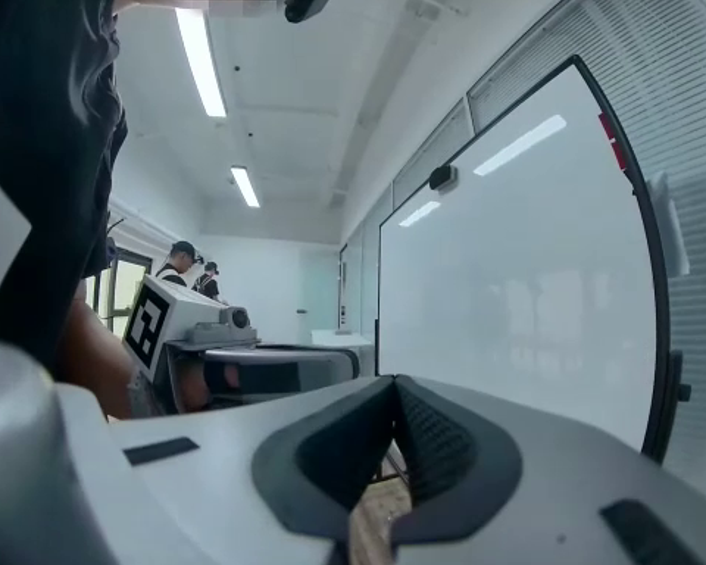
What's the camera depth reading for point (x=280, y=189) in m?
4.23 meters
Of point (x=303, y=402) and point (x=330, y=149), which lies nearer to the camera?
point (x=303, y=402)
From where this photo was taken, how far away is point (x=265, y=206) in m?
4.65 meters
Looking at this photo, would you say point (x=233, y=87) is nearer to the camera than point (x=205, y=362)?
no
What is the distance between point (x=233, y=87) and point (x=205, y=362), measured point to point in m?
3.05 meters
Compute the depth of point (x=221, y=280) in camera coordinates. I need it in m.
4.49 meters
